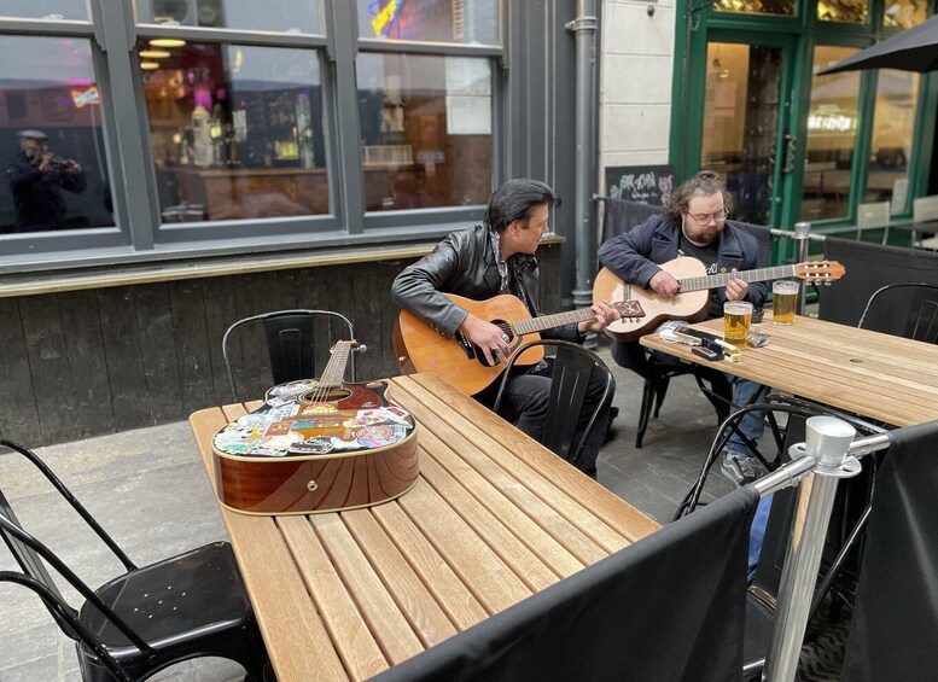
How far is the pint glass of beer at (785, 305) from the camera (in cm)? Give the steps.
Endpoints: (786, 280), (784, 324)
Actual span ≈ 19.3 cm
Apparent span = √((786 − 784)² + (324 − 280)²) = 44 px
Focal length ≈ 690 px
Depth = focal length × actual span ÷ apparent span = 690 × 19.3 ÷ 44 = 302.7 cm
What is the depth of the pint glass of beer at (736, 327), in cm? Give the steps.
Endpoints: (740, 301), (734, 346)
Actual span ≈ 18.3 cm
Apparent span = √((740 − 734)² + (346 − 301)²) = 45 px
Depth = focal length × actual span ÷ apparent span = 690 × 18.3 ÷ 45 = 280.6 cm
